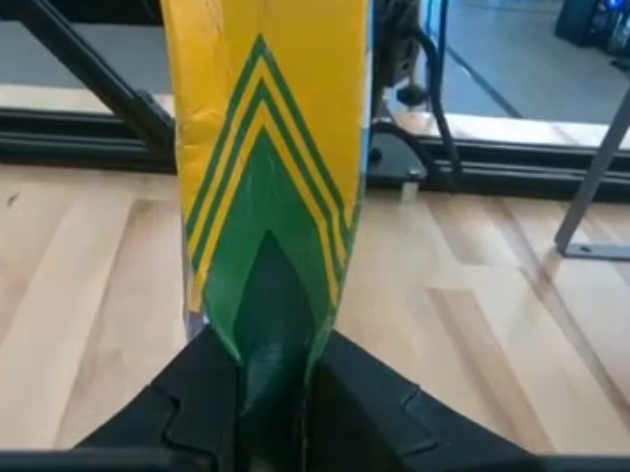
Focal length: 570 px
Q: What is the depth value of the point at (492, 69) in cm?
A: 395.9 cm
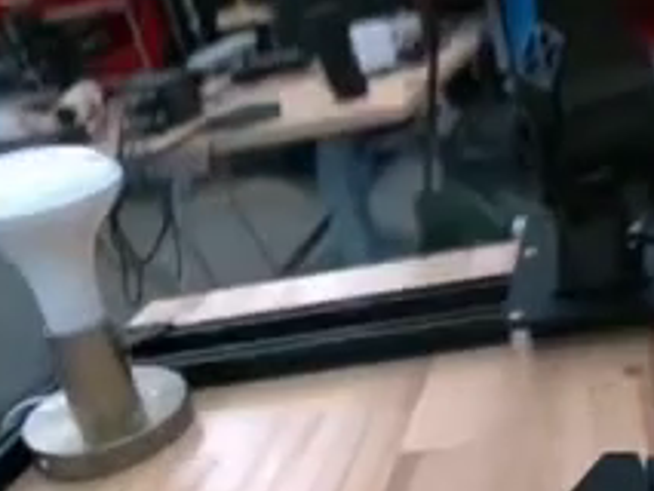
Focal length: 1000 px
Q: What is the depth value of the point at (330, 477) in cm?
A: 53.7 cm
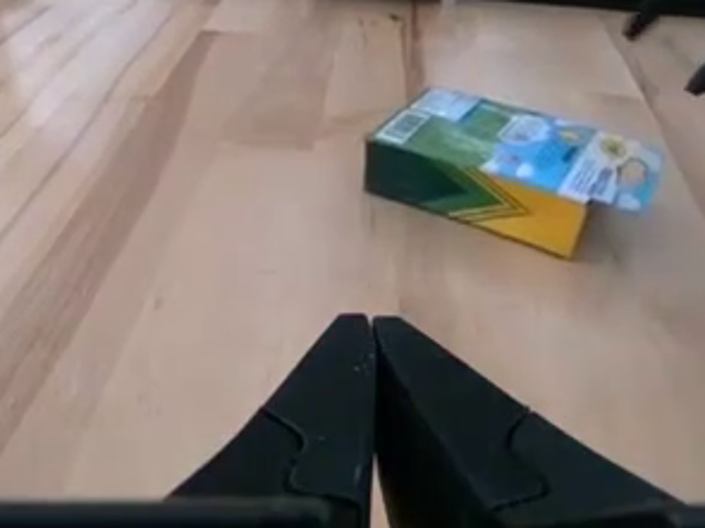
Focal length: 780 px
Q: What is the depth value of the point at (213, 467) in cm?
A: 6.6 cm
